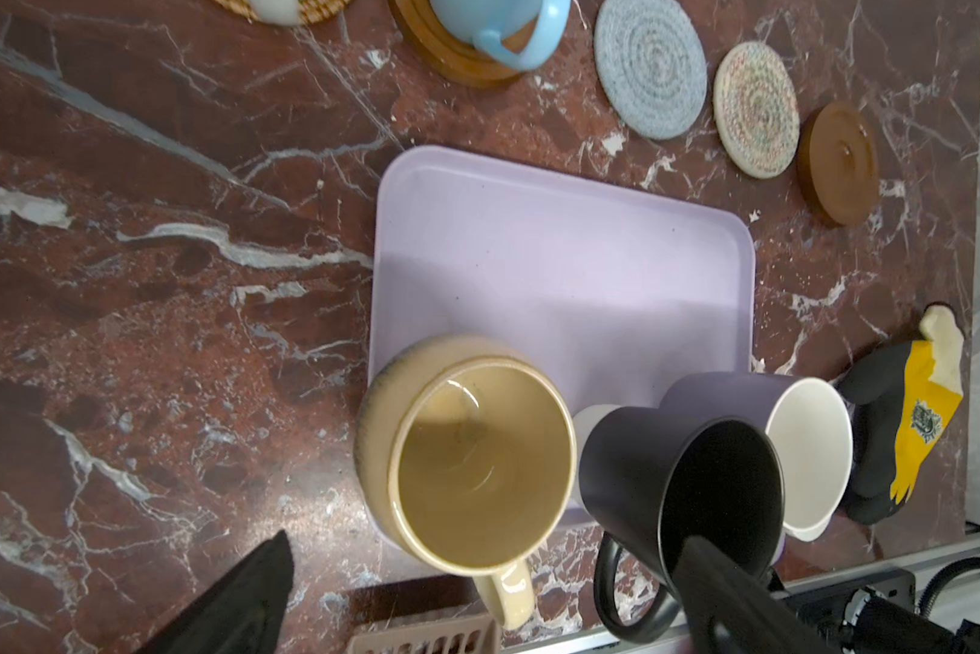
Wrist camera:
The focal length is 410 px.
[request] Tell me the sideways distance I'd have to cover to line up with the light blue cup @ 487,2. (Unit: millimeters) No need to be exact. Don't use digits.
[reply] Right: five millimetres
[request] What's the vertical misalignment between the gripper heading and the grey-blue coaster @ 649,50, seen in the wrist cam? (Unit: millimeters) No need to be exact. Don't use digits.
[reply] Up: one hundred twenty-six millimetres
[request] In the wrist camera image, does the gripper need to move up or down to point straight at the light blue cup @ 487,2?
[reply] Up
[request] Give the lateral move that would center the gripper on the grey-blue coaster @ 649,50. (Unit: millimeters) No need to be exact. Don't use digits.
[reply] Right: one hundred thirty millimetres
[request] How much approach distance remains between the fingertips and the light blue cup @ 487,2? (Unit: millimeters) No need to be exact. Don't use digits.
[reply] One hundred ninety-five millimetres
[request] The grey-blue coaster @ 649,50 — depth? (Unit: millimeters) No need to be exact. Don't use digits.
[reply] Three hundred nine millimetres
